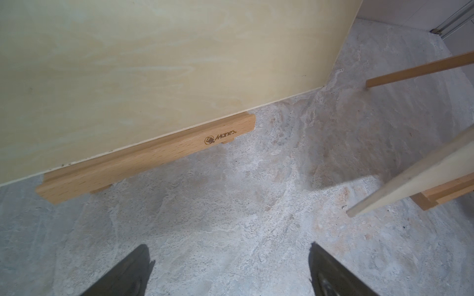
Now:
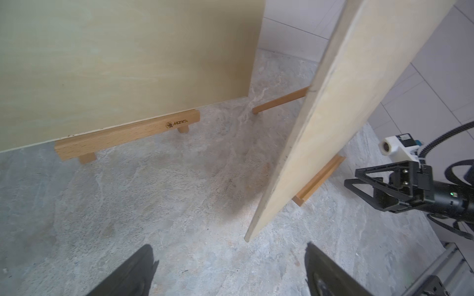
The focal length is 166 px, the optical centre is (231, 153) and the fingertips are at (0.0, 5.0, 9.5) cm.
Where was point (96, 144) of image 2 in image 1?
[102, 178]
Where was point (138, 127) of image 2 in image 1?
[164, 148]
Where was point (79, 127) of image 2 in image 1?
[76, 154]
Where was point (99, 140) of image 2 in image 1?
[105, 173]
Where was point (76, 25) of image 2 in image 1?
out of view
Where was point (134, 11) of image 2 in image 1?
out of view
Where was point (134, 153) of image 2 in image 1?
[161, 175]
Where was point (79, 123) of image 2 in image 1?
[75, 146]
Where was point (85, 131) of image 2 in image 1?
[86, 157]
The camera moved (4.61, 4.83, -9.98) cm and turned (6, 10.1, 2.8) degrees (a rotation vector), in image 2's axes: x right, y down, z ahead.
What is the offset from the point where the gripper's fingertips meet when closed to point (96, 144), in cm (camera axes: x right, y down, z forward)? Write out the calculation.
Match in image 1: (102, 178)
Lens distortion: small
With the camera's turn undone = (102, 178) rotated by (-6, -10.1, -2.8) degrees = (45, 211)
Shift in y = 211 − 144 = 67 px
Pixels from centre = 211 − 153 = 58 px
Depth = (focal length × move down − pixels from centre × move ahead) ÷ shift = (166 × 4.83 − 58 × (-9.98)) ÷ 67 = (801.78 − (-578.84)) ÷ 67 = 1380.62 ÷ 67 = 20.6 cm
Right of the camera = (x − centre x) × depth ÷ focal length = (96 − 231) × 20.6 ÷ 166 = -16.8 cm
Down from the camera = (y − centre y) × depth ÷ focal length = (144 − 153) × 20.6 ÷ 166 = -1.1 cm
Offset = (right, down, depth) − fingertips = (-16.8, -1.1, 20.6) − (0.0, 5.0, 9.5) = (-16.8, -6.1, 11.1) cm
Is that point where the fingertips would close? no
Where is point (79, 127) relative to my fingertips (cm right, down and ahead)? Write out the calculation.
Match in image 1: (76, 154)
Lens distortion: small
With the camera's turn undone = (76, 154) rotated by (-6, -10.1, -2.8) degrees = (8, 184)
Shift in x = 8 − 79 = -71 px
Pixels from centre = 8 − 231 = -223 px
Depth = (focal length × move right − pixels from centre × move ahead) ÷ shift = (166 × 4.61 − (-223) × (-9.98)) ÷ (-71) = (765.26 − 2225.54) ÷ (-71) = -1460.28 ÷ (-71) = 20.6 cm
Right of the camera = (x − centre x) × depth ÷ focal length = (79 − 231) × 20.6 ÷ 166 = -18.9 cm
Down from the camera = (y − centre y) × depth ÷ focal length = (127 − 153) × 20.6 ÷ 166 = -3.2 cm
Offset = (right, down, depth) − fingertips = (-18.9, -3.2, 20.6) − (0.0, 5.0, 9.5) = (-18.9, -8.2, 11.1) cm
Is that point where the fingertips would close? no
